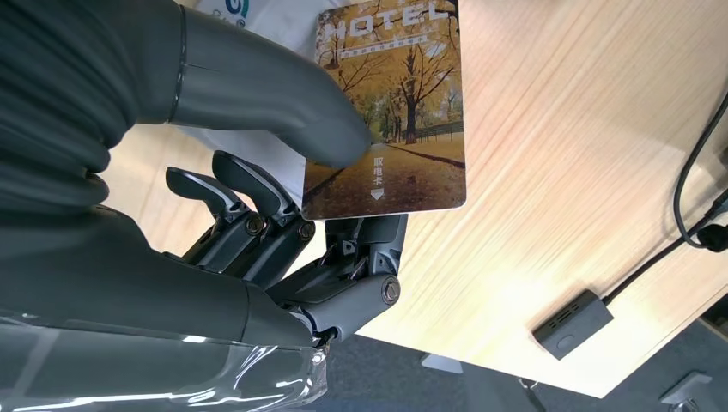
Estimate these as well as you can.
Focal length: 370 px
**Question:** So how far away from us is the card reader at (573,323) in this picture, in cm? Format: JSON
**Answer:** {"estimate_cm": 38.8}

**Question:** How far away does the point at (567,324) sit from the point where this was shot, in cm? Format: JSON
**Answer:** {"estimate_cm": 38.6}

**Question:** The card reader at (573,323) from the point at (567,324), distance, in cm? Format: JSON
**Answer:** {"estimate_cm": 0.8}

